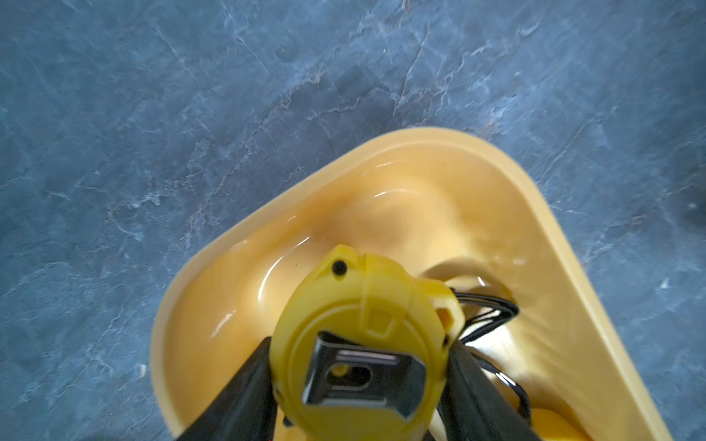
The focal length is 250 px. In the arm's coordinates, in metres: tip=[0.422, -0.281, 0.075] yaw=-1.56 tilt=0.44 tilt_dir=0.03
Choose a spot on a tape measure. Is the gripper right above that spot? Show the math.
Tape measure: at (359, 297)
Spot straight below the gripper: (356, 353)
Offset right in the picture ≈ 0.001 m
Offset up in the picture ≈ 0.028 m
Picture right, in the arm's axes = (cos(yaw), sin(yaw)) = (cos(-1.56), sin(-1.56)) = (0.011, -1.000)
Picture up, in the arm's axes = (-sin(yaw), cos(yaw)) = (1.000, 0.011)
Move = offset right × picture right + offset up × picture up = 0.001 × (0.011, -1.000) + 0.028 × (1.000, 0.011) = (0.028, -0.001) m
Goal = tip + move = (0.422, -0.281) + (0.028, -0.001) = (0.450, -0.282) m
Length of the move = √(0.028² + (-0.001)²) = 0.028 m
Lined up (within 0.02 m)? 0.028 ≥ 0.02, so no
